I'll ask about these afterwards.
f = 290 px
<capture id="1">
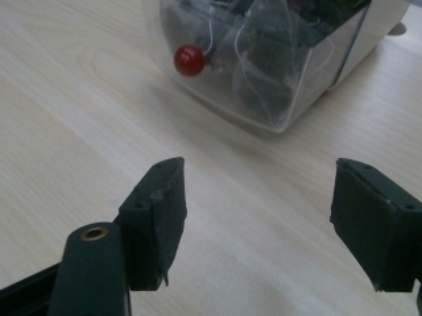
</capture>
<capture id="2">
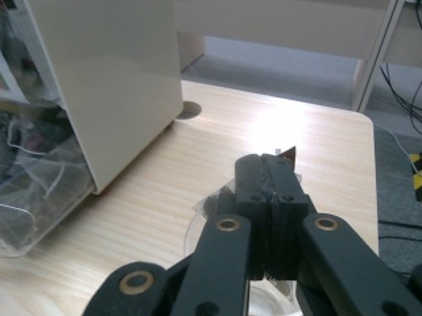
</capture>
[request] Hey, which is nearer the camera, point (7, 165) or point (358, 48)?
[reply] point (7, 165)
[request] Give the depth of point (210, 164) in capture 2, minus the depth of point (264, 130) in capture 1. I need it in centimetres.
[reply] 10.6 centimeters
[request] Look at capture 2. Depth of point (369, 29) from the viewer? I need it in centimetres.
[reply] 124.9 centimeters
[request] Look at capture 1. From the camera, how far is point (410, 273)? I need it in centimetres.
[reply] 6.9 centimeters
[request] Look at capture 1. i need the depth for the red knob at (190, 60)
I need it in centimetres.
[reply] 15.7 centimeters
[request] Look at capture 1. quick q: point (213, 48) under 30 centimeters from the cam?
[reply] yes
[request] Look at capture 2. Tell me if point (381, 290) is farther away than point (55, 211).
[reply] no
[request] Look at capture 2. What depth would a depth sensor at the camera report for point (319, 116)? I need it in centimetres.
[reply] 38.4 centimeters
